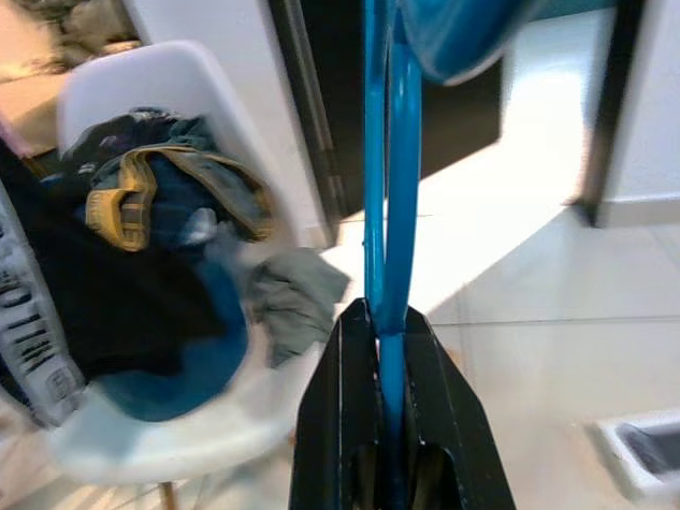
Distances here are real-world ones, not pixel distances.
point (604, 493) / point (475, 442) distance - 88.3 centimetres
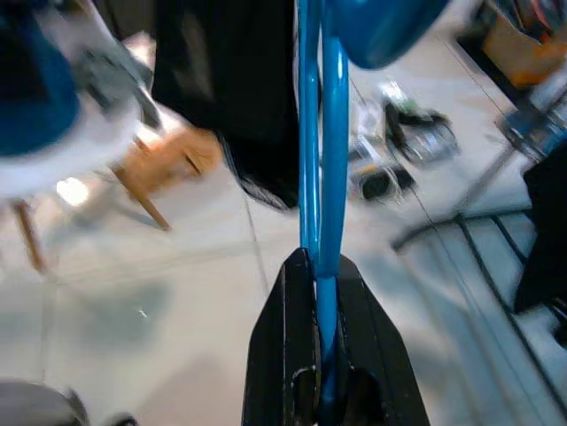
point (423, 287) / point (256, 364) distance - 101.6 centimetres
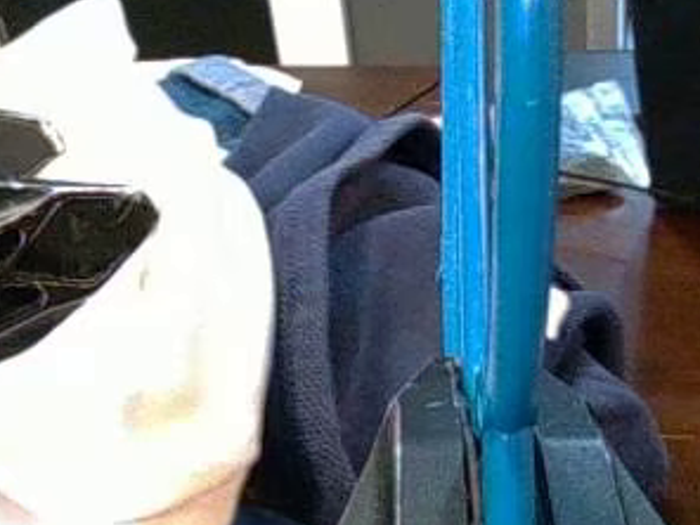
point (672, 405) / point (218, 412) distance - 21.8 centimetres
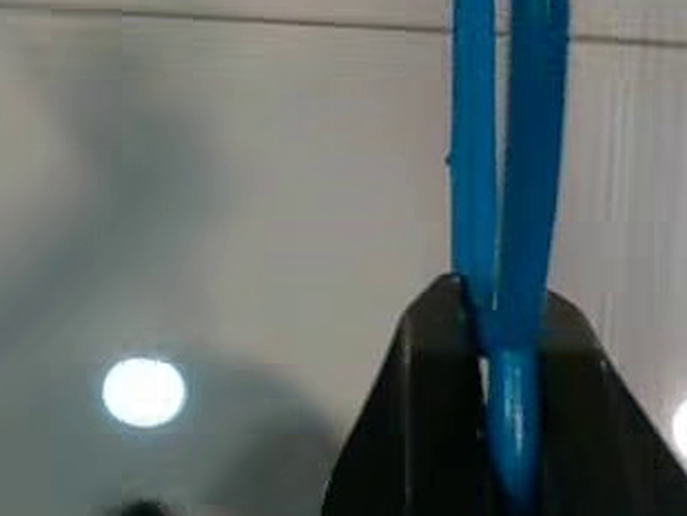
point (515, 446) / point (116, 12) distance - 75.8 centimetres
